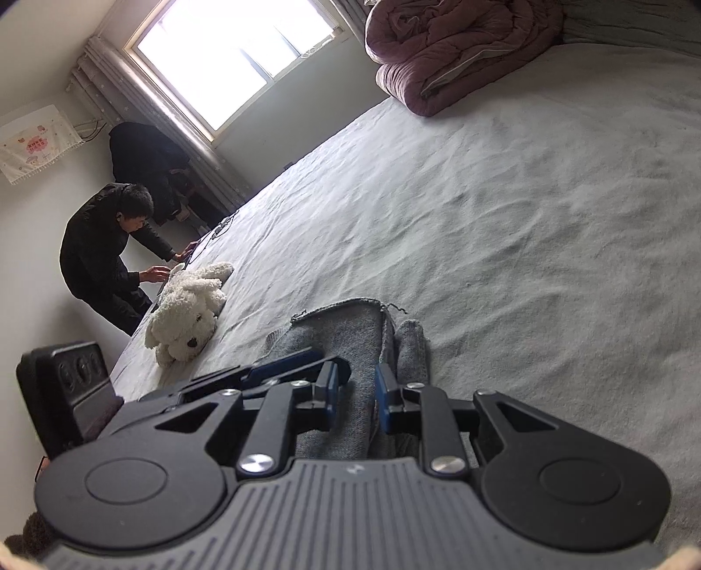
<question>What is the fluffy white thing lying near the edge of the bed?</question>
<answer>It is a plush stuffed animal that looks like a dog.</answer>
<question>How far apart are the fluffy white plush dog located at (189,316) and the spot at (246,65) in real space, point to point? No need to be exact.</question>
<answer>2464mm</answer>
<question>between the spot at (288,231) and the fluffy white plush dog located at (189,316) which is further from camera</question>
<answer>the spot at (288,231)</answer>
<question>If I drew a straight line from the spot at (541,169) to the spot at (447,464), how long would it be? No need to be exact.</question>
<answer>335mm</answer>
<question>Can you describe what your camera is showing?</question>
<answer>A black gripper is at a folded grey fabric item on a bed, with a stuffed animal, a rolled-up quilt, a window and a person in dark clothes beyond it.</answer>
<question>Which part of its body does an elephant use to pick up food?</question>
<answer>Its trunk</answer>
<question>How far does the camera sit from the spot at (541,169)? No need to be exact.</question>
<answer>287mm</answer>
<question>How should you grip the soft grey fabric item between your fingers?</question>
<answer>Pinch a fold gently and lift</answer>
